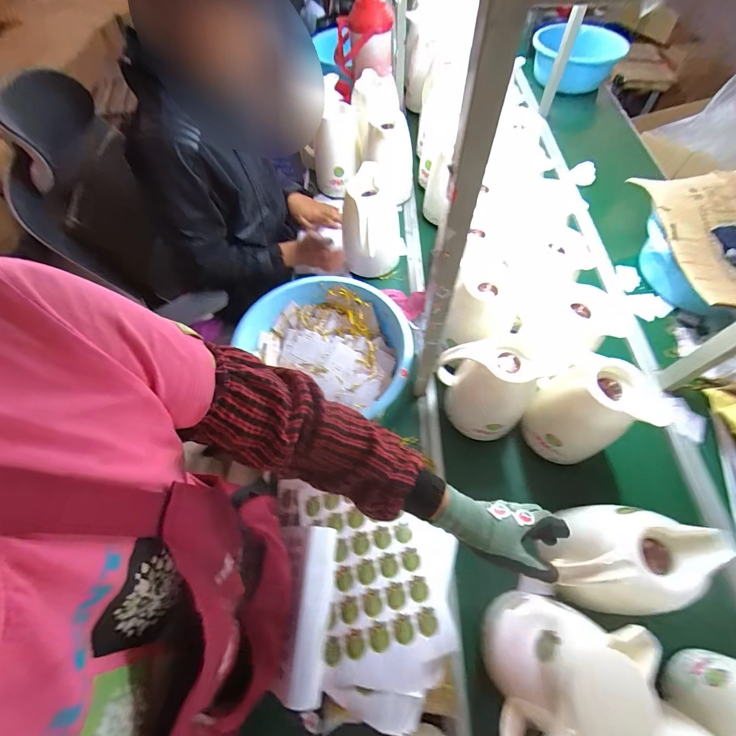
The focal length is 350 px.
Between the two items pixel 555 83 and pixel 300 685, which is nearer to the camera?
pixel 300 685

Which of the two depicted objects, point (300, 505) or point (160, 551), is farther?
point (300, 505)

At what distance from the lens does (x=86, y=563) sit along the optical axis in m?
0.199

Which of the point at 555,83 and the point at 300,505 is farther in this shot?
the point at 555,83

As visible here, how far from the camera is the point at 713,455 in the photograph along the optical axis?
725 mm

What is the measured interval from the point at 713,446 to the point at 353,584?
805mm

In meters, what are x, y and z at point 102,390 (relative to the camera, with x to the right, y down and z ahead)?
(-0.158, 0.013, 0.212)

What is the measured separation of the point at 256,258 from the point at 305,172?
1.765 feet

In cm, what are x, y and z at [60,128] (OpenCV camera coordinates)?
(-83.9, -65.3, 97.3)

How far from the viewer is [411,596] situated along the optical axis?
1.801 feet

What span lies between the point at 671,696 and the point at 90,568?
787 mm

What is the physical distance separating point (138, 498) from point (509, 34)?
0.395 meters

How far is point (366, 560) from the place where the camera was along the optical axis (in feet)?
1.902

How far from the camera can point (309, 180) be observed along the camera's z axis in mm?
1338

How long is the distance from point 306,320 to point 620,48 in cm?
142.7

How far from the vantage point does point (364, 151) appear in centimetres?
102.4

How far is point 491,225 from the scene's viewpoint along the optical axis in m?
0.791

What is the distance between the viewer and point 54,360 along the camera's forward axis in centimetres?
19.8

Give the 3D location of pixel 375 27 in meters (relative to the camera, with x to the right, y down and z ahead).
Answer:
(0.026, -1.107, 1.124)

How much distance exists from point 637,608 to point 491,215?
764mm

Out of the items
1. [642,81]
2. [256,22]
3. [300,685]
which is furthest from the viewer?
[642,81]

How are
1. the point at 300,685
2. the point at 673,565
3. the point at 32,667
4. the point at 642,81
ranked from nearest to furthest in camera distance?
1. the point at 32,667
2. the point at 673,565
3. the point at 300,685
4. the point at 642,81

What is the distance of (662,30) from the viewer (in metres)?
1.467
